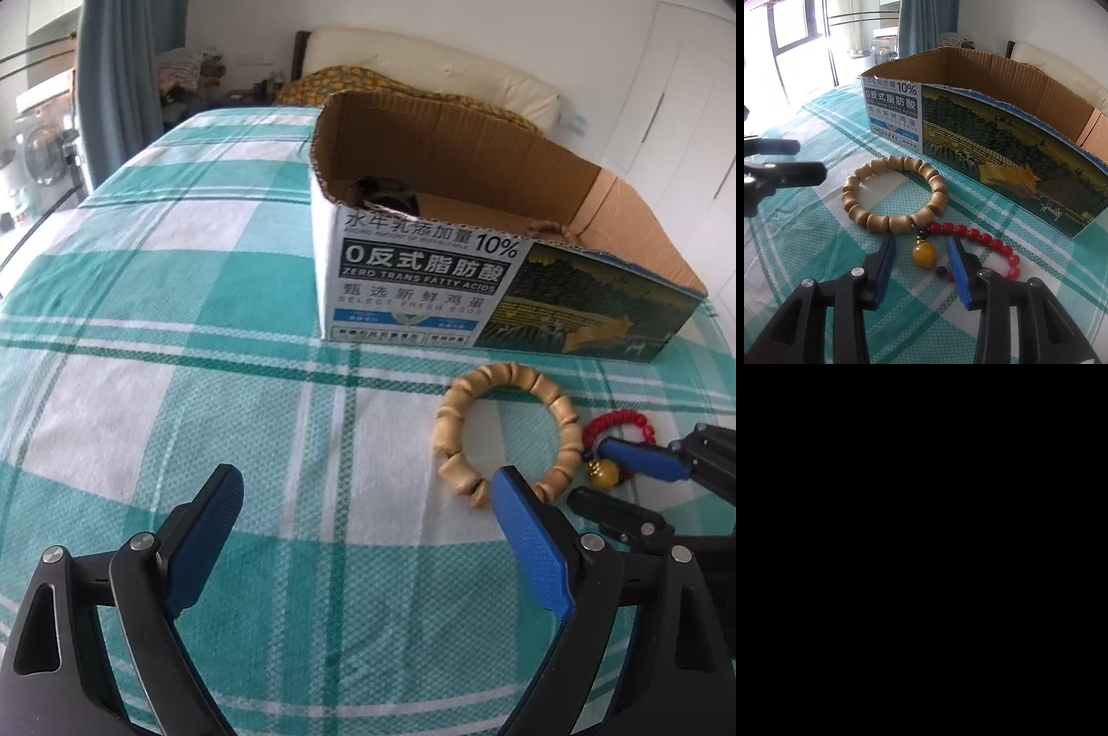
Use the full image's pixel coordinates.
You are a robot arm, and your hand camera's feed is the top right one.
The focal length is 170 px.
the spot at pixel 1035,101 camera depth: 22.1 centimetres
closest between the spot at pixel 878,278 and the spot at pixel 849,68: the spot at pixel 878,278
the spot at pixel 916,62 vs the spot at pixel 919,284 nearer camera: the spot at pixel 919,284
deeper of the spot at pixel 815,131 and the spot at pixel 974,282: the spot at pixel 815,131
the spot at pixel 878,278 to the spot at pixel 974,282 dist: 4.6 centimetres
